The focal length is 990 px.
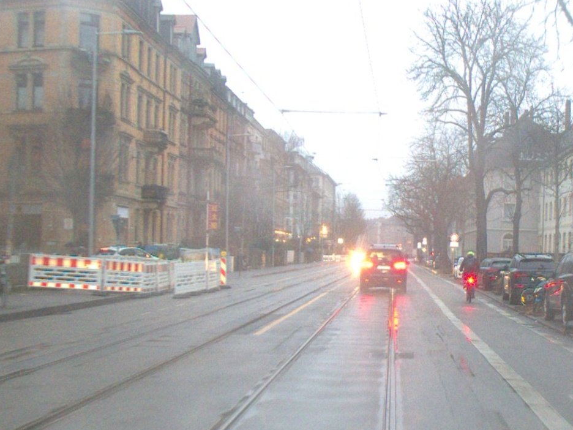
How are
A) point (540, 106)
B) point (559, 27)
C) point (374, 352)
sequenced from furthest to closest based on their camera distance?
1. point (540, 106)
2. point (559, 27)
3. point (374, 352)

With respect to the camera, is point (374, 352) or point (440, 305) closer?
point (374, 352)

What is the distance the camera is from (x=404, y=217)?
245 feet

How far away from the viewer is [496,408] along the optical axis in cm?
1000

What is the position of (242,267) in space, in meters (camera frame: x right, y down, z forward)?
(-3.09, 3.59, 70.71)

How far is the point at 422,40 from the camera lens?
5158 cm

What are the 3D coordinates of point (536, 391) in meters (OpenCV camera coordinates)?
(2.92, 1.97, 11.31)

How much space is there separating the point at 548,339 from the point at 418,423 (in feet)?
39.3

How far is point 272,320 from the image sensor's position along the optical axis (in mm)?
22199

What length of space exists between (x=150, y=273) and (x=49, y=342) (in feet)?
15.2

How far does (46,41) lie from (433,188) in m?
29.8

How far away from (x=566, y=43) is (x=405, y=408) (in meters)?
11.6

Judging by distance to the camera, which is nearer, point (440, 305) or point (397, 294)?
point (440, 305)

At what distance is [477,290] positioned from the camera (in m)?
33.6

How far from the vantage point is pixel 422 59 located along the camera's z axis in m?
50.4

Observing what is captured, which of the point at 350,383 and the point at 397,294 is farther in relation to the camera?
the point at 397,294

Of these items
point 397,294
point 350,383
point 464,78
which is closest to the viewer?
point 350,383

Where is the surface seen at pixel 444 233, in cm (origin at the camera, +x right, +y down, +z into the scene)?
(1198, 131, 7449)

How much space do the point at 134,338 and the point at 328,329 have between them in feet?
42.5

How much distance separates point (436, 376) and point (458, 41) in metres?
43.9

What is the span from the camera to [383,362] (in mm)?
14144

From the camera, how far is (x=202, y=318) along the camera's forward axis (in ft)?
104

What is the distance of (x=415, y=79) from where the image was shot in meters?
50.9
